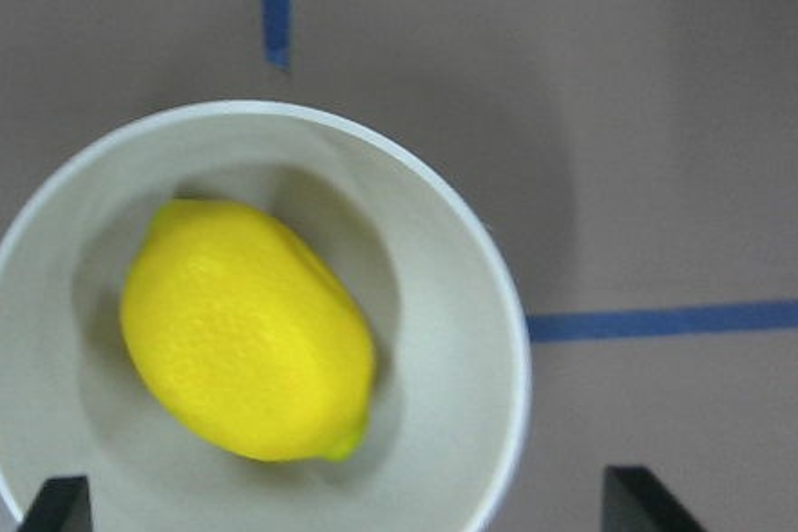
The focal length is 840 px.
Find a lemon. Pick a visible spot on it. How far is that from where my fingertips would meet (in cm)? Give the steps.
Where the fingertips would meet: pixel (340, 491), depth ≈ 16.0 cm
Lemon: pixel (248, 341), depth ≈ 26.5 cm
Ahead = object depth − fingertip depth = 26.5 − 16.0 = 10.5 cm
Right of the fingertips ≈ -2.1 cm
Down from the fingertips ≈ -0.9 cm
Distance = √(ahead² + right² + down²) = √(10.5² + (-2.1)² + (-0.9)²) = 10.7 cm
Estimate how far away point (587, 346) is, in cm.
31.7
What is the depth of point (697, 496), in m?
0.320
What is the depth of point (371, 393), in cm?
30.9
